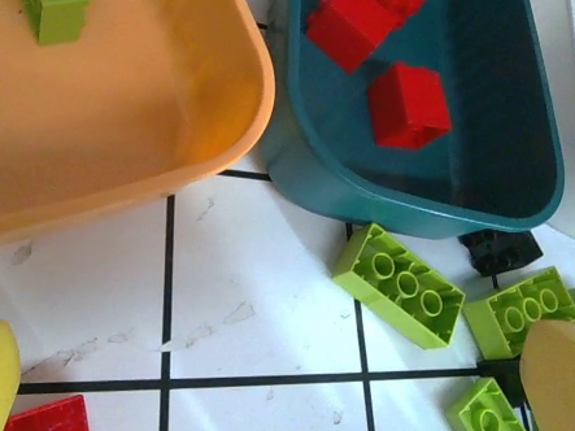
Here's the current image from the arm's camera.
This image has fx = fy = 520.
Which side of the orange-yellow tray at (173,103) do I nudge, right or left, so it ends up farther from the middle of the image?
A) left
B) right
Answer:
B
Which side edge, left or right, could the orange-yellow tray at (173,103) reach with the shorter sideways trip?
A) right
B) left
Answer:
B
